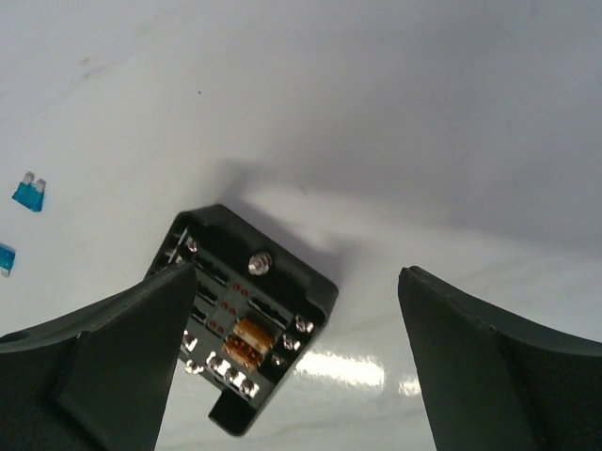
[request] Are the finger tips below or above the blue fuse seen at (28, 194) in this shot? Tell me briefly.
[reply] In the shot, the finger tips are below the blue fuse seen at (28, 194).
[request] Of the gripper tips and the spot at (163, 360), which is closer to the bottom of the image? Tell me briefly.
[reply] The spot at (163, 360) is closer to the bottom edge than the gripper tips.
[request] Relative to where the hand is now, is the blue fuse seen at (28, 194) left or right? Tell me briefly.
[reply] Left, no doubt.
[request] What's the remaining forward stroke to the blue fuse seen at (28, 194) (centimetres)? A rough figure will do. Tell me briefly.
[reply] 8 centimeters in the pointing direction.
